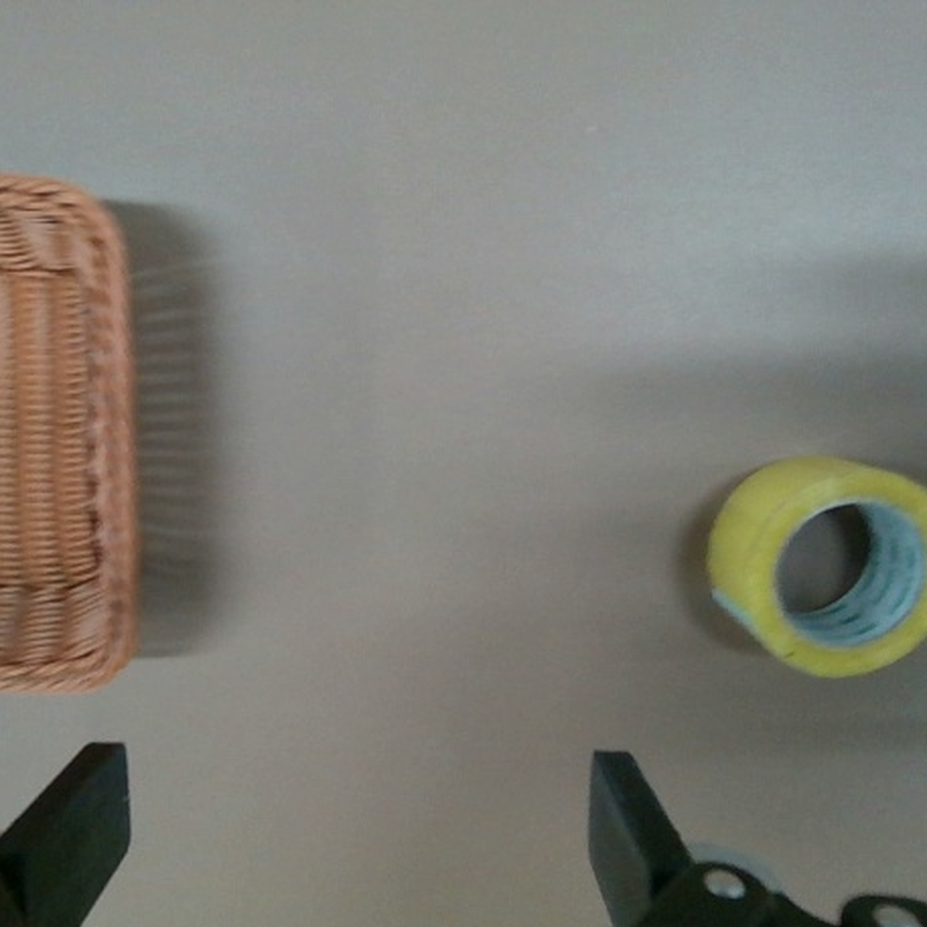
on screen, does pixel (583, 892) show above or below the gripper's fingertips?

Pixel (583, 892) appears below the gripper's fingertips in the picture.

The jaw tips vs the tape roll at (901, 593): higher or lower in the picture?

In the picture, the jaw tips appear lower than the tape roll at (901, 593).

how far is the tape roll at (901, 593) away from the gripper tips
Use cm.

Something like 36.2 centimeters.

